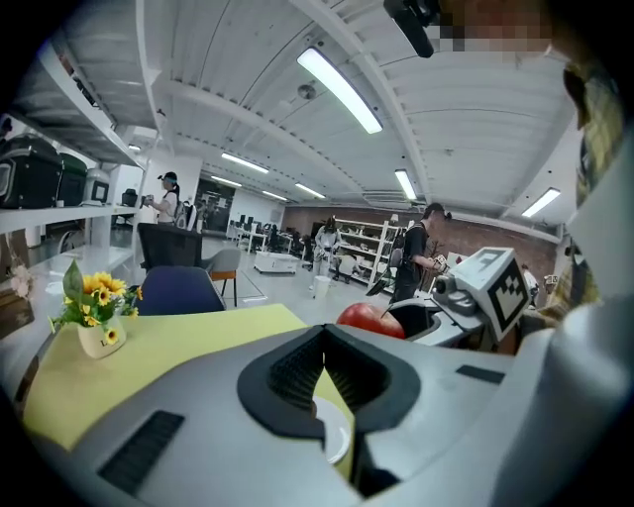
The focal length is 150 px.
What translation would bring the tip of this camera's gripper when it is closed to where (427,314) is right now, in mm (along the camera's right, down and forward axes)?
(133, 28, 52)

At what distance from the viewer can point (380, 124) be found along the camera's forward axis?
134.0cm

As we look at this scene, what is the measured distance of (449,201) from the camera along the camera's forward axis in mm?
3076

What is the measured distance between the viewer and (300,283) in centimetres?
327.6

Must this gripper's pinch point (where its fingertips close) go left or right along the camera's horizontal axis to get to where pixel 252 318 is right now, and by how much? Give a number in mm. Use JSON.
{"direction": "left", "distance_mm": 254}

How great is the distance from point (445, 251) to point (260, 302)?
14.655 feet

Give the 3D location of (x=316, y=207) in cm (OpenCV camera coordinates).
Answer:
(-9.1, -159.0, 516.3)

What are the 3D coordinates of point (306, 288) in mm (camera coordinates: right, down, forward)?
(-262, 766, 3078)

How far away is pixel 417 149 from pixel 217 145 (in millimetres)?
4539

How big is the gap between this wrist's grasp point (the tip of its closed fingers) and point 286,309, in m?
0.58

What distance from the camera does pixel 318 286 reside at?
8.431 ft

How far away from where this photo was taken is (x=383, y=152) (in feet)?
7.66

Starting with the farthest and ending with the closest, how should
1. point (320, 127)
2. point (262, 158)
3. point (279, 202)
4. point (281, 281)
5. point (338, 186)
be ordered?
point (279, 202) > point (338, 186) > point (262, 158) > point (281, 281) > point (320, 127)

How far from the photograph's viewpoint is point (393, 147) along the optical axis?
207.9 centimetres

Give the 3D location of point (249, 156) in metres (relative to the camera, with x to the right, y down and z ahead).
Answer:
(-1.971, -2.695, 3.578)

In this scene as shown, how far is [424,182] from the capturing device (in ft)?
8.10

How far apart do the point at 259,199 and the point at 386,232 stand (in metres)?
4.37

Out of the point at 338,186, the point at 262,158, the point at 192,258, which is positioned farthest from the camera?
the point at 338,186

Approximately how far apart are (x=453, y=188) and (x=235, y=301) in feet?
15.00

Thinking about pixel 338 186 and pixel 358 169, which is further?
pixel 338 186

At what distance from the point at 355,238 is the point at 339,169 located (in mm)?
2243

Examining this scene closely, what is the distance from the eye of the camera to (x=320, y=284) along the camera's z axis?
2.57m

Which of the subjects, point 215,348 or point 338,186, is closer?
point 215,348

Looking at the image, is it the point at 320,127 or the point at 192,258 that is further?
the point at 320,127

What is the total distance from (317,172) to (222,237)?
3.96 meters

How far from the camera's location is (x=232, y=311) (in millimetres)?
499

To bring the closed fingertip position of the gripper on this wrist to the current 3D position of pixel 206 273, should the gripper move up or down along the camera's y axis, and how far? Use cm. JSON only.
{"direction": "down", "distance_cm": 6.0}
